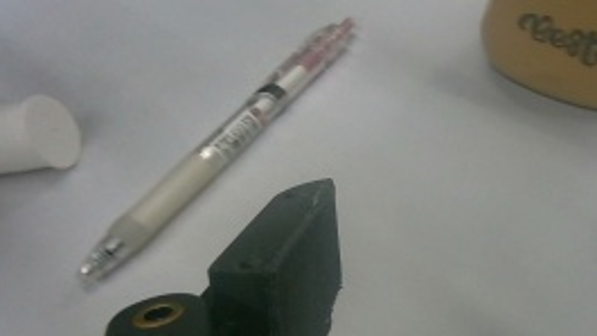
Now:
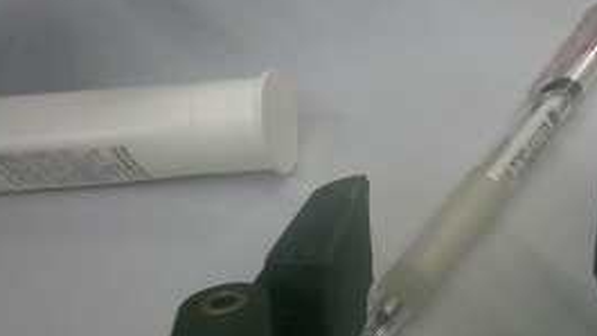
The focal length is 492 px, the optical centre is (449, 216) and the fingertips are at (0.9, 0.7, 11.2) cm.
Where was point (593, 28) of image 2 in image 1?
[307, 47]
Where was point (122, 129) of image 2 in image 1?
out of view
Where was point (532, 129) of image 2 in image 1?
[237, 121]
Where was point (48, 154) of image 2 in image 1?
out of view
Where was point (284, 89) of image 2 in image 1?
[59, 107]
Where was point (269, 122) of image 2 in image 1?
[39, 132]
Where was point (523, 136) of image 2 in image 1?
[231, 126]
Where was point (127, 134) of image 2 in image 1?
out of view
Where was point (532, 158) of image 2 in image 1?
[240, 142]
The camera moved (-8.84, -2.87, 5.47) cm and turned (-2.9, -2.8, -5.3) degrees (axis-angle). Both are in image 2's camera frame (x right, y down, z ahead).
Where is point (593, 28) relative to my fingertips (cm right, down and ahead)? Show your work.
Match in image 1: (307, 47)
Lens distortion: small
Corrected for the turn = (307, 47) rotated by (2.9, 2.8, 5.3) degrees = (348, 9)
Shift in x = 348 - 593 = -245 px
Pixels from centre = 348 - 449 = -101 px
Depth = (focal length × move right - pixels from centre × move ahead) / shift = (492 × (-8.84) - (-101) × 5.47) / (-245) = (-4349.28 - (-552.47)) / (-245) = -3796.81 / (-245) = 15.5 cm
Right of the camera = (x - centre x) × depth / focal length = (593 - 449) × 15.5 / 492 = 4.5 cm
Down from the camera = (y - centre y) × depth / focal length = (28 - 216) × 15.5 / 492 = -5.9 cm
Offset = (right, down, depth) - fingertips = (4.5, -5.9, 15.5) - (0.9, 0.7, 11.2) = (3.6, -6.6, 4.3) cm
Is that point where the fingertips would close? no
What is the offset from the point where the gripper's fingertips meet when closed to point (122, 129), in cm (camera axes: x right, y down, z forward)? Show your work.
Match in image 1: out of view, so can't triangulate
Depth by eye ≈ 11.8 cm
Right of the camera = (x - centre x) × depth / focal length = (122 - 449) × 11.8 / 492 = -7.8 cm
Down from the camera = (y - centre y) × depth / focal length = (129 - 216) × 11.8 / 492 = -2.1 cm
Offset = (right, down, depth) - fingertips = (-7.8, -2.1, 11.8) - (0.9, 0.7, 11.2) = (-8.7, -2.8, 0.6) cm
Is that point where the fingertips would close? no
